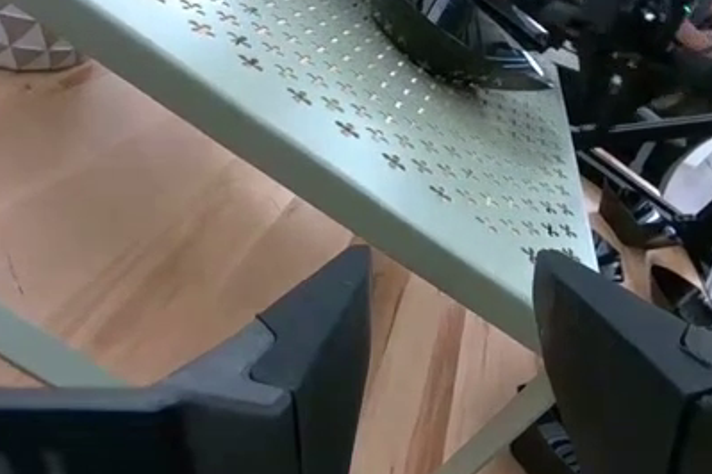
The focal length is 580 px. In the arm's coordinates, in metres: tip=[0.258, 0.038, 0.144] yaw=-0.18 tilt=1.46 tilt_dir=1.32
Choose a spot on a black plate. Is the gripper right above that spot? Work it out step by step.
Black plate: pixel (405, 6)
Going straight down, the gripper lands: below the picture
Offset right in the picture ≈ -0.025 m
Offset up in the picture ≈ 0.127 m
Picture right, in the arm's axes = (cos(yaw), sin(yaw)) = (cos(-0.18), sin(-0.18)) = (0.984, -0.179)
Picture up, in the arm's axes = (-sin(yaw), cos(yaw)) = (0.179, 0.984)
Move = offset right × picture right + offset up × picture up = -0.025 × (0.984, -0.179) + 0.127 × (0.179, 0.984) = (-0.002, 0.129) m
Target = tip + move = (0.258, 0.038) + (-0.002, 0.129) = (0.256, 0.167) m
Length of the move = √((-0.002)² + 0.129²) = 0.129 m
Lined up (within 0.02 m)? 0.129 ≥ 0.02, so no
